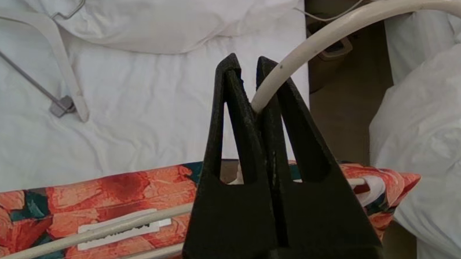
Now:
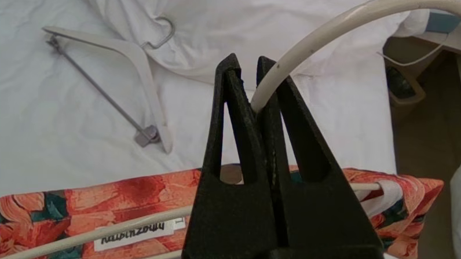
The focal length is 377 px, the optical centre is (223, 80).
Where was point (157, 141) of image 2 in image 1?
[73, 111]
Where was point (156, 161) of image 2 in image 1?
[73, 131]
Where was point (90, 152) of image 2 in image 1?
[3, 127]
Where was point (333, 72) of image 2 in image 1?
[251, 31]
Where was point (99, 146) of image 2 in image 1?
[13, 120]
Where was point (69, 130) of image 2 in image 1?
out of view
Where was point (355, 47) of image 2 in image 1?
[268, 6]
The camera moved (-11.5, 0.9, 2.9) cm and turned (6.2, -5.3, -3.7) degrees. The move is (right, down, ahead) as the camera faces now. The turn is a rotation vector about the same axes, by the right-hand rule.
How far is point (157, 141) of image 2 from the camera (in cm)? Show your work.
Same point in image 1: (73, 111)
Lens distortion: small
Corrected for the turn = (73, 111) rotated by (-6.2, 5.3, 3.7) degrees = (107, 142)
Disparity in x = 107 − 157 = -50 px
Pixels from centre = 107 − 223 = -116 px
Depth = (focal length × move right − pixels from centre × move ahead) ÷ disparity = (377 × (-11.5) − (-116) × 2.9) ÷ (-50) = (-4335.5 − (-336.4)) ÷ (-50) = -3999.1 ÷ (-50) = 80.0 cm
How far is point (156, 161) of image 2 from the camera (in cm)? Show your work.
Same point in image 1: (73, 131)
Lens distortion: small
Corrected for the turn = (73, 131) rotated by (-6.2, 5.3, 3.7) degrees = (105, 162)
Disparity in x = 105 − 156 = -51 px
Pixels from centre = 105 − 223 = -118 px
Depth = (focal length × move right − pixels from centre × move ahead) ÷ disparity = (377 × (-11.5) − (-118) × 2.9) ÷ (-51) = (-4335.5 − (-342.2)) ÷ (-51) = -3993.3 ÷ (-51) = 78.3 cm
